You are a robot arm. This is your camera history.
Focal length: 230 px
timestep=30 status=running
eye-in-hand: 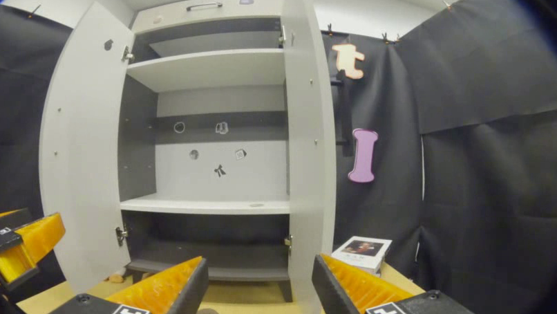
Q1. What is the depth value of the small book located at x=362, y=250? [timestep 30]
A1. Approximately 66.3 centimeters.

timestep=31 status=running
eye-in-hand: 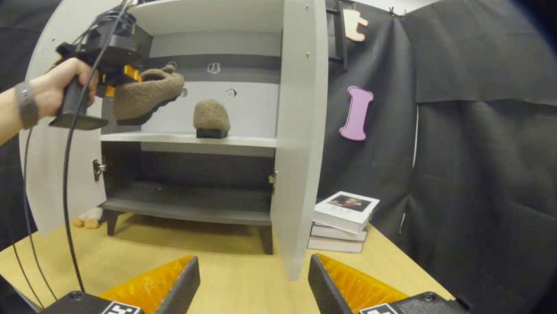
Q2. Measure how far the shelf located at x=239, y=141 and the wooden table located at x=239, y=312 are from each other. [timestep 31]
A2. Approximately 39.4 centimeters.

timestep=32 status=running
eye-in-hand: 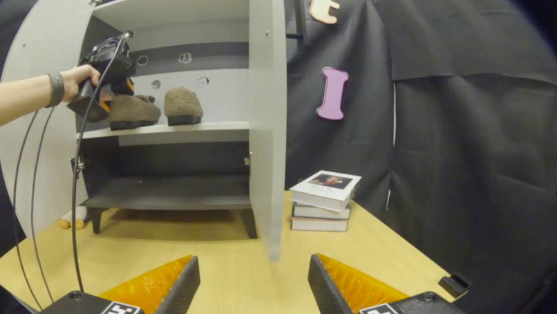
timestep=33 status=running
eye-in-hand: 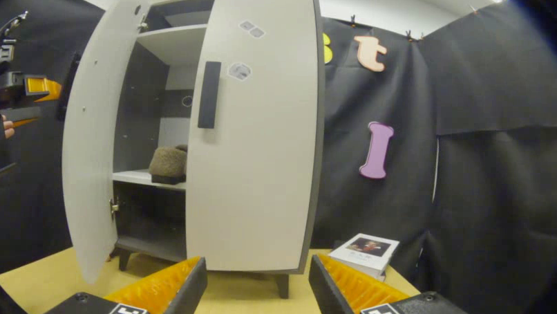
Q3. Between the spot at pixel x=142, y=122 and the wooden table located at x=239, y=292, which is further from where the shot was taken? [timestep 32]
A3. The spot at pixel x=142, y=122.

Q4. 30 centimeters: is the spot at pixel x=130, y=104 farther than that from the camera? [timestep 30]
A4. Yes.

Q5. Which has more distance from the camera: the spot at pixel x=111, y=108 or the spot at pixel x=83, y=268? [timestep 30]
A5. The spot at pixel x=111, y=108.

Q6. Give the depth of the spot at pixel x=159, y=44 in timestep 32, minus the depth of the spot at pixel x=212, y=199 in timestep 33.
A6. 21.3 centimeters.

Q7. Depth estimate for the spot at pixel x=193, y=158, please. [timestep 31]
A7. Approximately 73.0 centimeters.

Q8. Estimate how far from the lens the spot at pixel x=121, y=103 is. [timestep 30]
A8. Approximately 51.1 centimeters.

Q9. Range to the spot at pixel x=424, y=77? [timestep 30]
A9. Approximately 97.4 centimeters.

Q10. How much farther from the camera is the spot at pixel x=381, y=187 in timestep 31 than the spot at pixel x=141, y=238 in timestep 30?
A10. 51.7 centimeters.

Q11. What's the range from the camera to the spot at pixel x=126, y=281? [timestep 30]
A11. Approximately 48.9 centimeters.

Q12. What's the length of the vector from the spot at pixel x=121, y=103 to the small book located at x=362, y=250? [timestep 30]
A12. Approximately 93.9 centimeters.

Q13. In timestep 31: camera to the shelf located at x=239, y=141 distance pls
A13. Approximately 47.6 centimeters.

